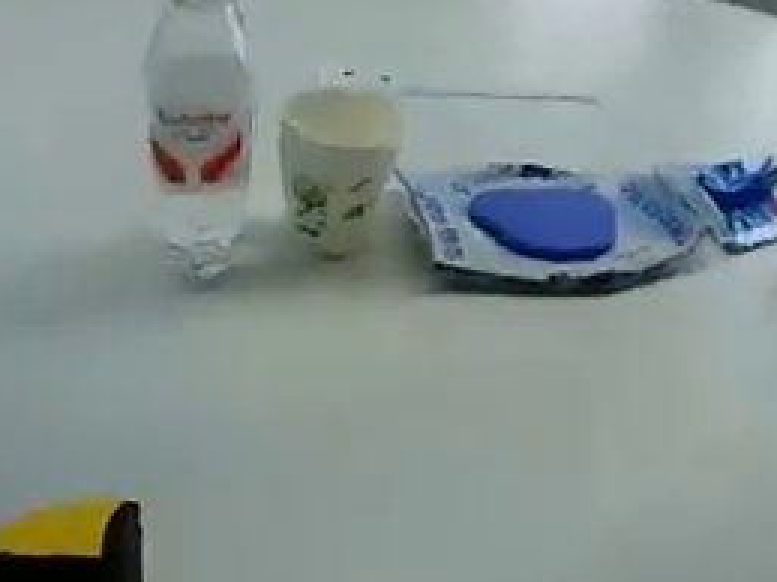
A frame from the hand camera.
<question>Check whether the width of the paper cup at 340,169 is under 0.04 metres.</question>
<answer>no</answer>
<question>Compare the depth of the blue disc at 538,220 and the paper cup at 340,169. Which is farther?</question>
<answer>the blue disc</answer>
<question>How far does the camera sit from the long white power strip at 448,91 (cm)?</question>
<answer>roughly 60.1 centimetres</answer>
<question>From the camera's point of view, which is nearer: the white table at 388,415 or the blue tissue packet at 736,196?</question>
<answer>the white table</answer>
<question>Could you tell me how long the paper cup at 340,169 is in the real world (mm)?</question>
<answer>roughly 101 millimetres</answer>
